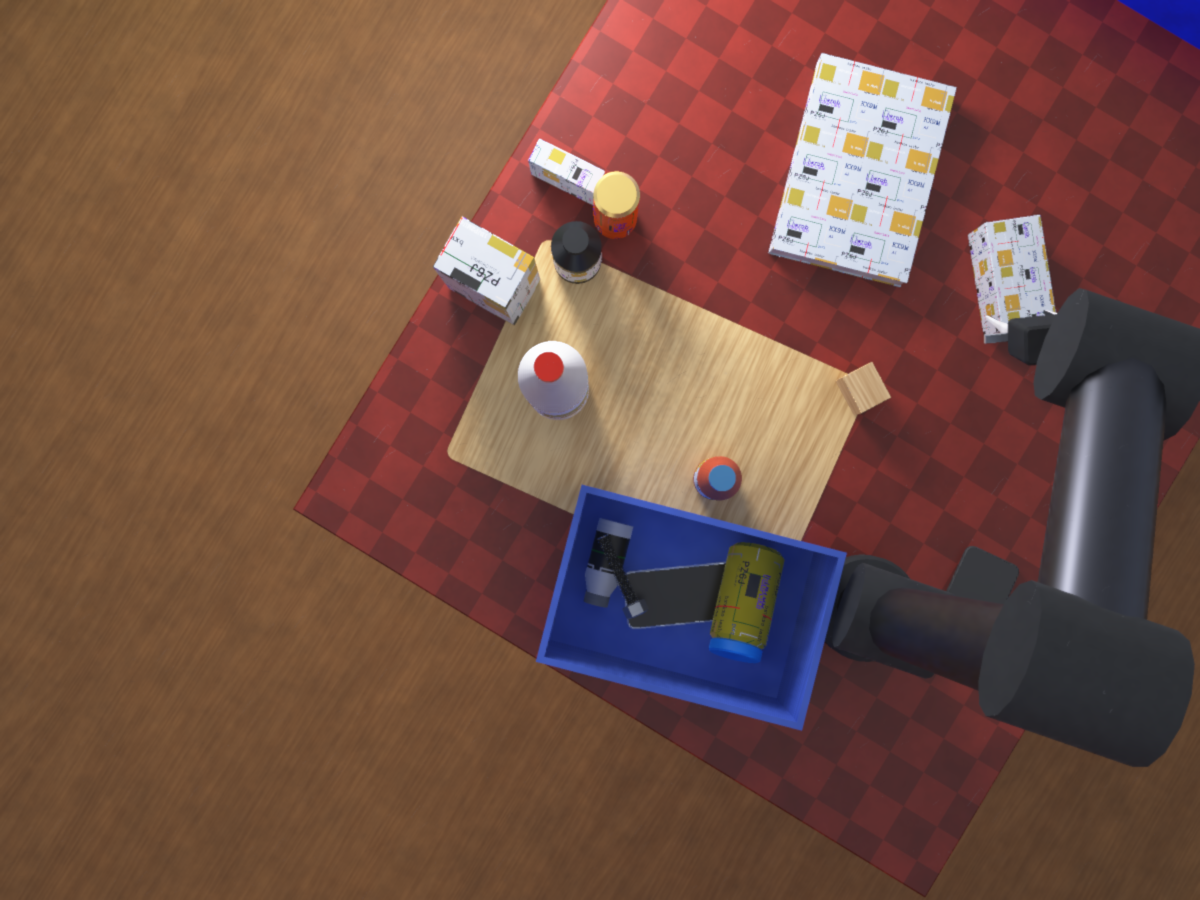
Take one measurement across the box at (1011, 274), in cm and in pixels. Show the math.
Physical size: about 8.6 cm
Edges: (975, 280), (1048, 269)
Apparent size = sqrt((1048 - 975)^2 + (280 - 269)^2) = 74 px
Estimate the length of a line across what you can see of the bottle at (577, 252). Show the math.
Physical size: about 5.8 cm
Edges: (551, 252), (601, 252)
Apparent size = 601 - 551 = 50 px
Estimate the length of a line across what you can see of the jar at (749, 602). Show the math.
Physical size: about 6.5 cm
Edges: (718, 596), (773, 608)
Apparent size = sqrt((773 - 718)^2 + (608 - 596)^2) = 56 px
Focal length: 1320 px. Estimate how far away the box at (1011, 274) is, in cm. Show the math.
Depth = focal length * physical size / apparent size = 1320 * 8.6 / 74 = 153.4 cm
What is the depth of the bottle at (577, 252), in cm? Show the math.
Depth = focal length * physical size / apparent size = 1320 * 5.8 / 50 = 153.1 cm
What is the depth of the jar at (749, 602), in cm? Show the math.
Depth = focal length * physical size / apparent size = 1320 * 6.5 / 56 = 153.2 cm
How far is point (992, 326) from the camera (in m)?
1.59
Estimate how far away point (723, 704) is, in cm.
144.5
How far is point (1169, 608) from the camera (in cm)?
244.5
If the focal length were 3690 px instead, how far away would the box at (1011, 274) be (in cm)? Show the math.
Depth = focal length * physical size / apparent size = 3690 * 8.6 / 74 = 428.8 cm
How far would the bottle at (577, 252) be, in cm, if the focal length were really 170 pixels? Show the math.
Depth = focal length * physical size / apparent size = 170 * 5.8 / 50 = 19.7 cm
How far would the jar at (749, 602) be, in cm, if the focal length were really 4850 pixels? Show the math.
Depth = focal length * physical size / apparent size = 4850 * 6.5 / 56 = 562.9 cm
